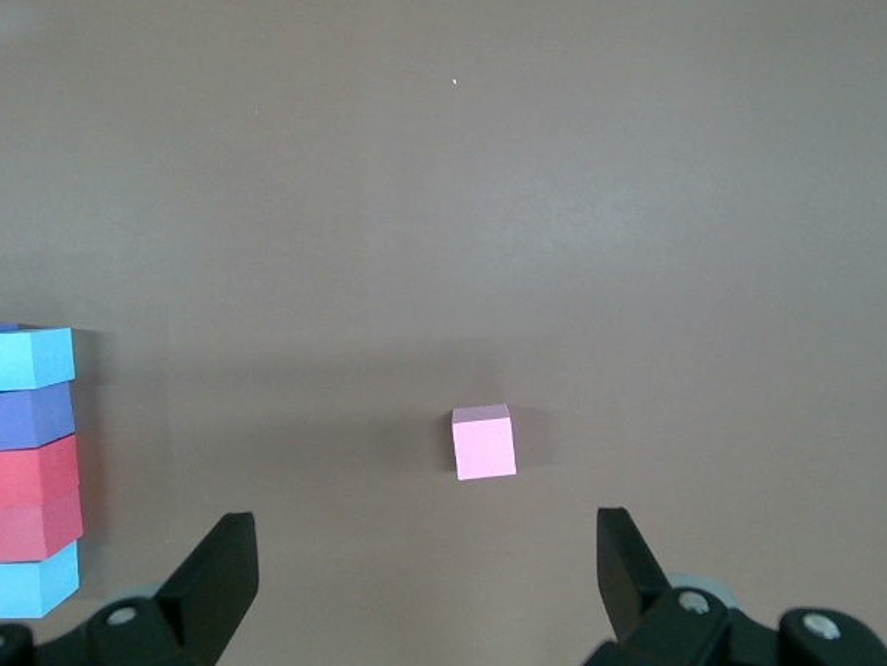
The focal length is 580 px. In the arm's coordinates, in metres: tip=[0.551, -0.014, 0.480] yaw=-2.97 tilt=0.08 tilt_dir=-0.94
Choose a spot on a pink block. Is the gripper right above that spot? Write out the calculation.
Pink block: pixel (480, 427)
Going straight down, the gripper lands at: (466, 342)
Gap right in the image ≈ 0.014 m
Gap up in the image ≈ -0.083 m
Image right, in the arm's axes = (cos(yaw), sin(yaw)) = (cos(-2.97), sin(-2.97)) = (-0.985, -0.171)
Image up, in the arm's axes = (-sin(yaw), cos(yaw)) = (0.171, -0.985)
Move = gap right × image right + gap up × image up = 0.014 × (-0.985, -0.171) + (-0.083) × (0.171, -0.985) = (-0.028, 0.079) m
Goal = tip + move = (0.551, -0.014) + (-0.028, 0.079) = (0.523, 0.065) m
Distance to move = √((-0.028)² + 0.079²) = 0.084 m
Lined up (within 0.02 m)? 0.084 ≥ 0.02, so no
